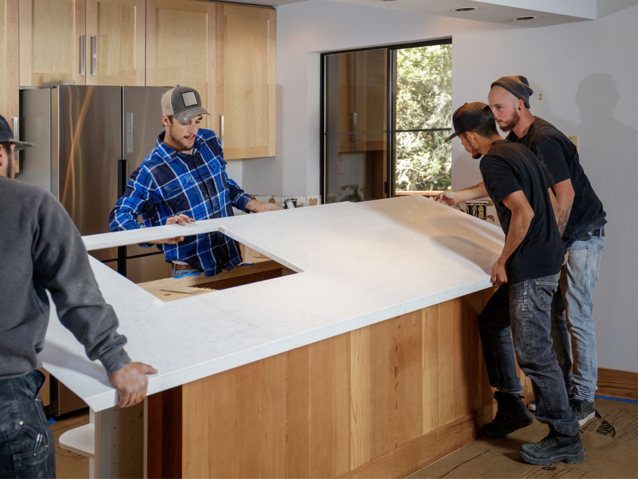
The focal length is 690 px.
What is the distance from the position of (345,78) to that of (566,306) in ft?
8.04

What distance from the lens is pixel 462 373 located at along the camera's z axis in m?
2.78

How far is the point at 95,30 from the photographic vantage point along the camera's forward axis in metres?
4.14

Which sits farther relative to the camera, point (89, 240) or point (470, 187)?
point (470, 187)

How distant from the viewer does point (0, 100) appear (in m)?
3.80

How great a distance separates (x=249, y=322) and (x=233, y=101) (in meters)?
3.24

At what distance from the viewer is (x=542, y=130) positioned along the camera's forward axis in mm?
2927

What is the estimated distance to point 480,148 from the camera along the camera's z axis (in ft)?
9.13

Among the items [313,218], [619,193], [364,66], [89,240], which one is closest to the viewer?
[89,240]

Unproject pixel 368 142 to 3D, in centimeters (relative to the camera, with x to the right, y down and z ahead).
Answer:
(35, -67, 482)

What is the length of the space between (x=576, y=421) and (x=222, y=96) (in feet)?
10.5

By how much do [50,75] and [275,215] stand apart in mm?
1971

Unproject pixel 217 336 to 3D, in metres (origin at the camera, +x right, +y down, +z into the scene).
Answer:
(-0.26, 0.25, 1.79)

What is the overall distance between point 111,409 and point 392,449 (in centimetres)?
99

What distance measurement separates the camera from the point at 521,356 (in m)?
2.62

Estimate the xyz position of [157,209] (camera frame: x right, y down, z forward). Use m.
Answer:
(-0.68, -0.13, 2.89)

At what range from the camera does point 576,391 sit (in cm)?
313

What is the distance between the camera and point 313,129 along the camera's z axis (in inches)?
196

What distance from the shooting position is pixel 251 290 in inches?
83.8

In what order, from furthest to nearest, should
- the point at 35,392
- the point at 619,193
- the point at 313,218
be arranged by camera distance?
1. the point at 619,193
2. the point at 313,218
3. the point at 35,392

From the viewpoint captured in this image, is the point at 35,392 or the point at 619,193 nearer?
the point at 35,392

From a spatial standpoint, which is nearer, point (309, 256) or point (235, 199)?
point (309, 256)

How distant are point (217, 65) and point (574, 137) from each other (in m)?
2.41
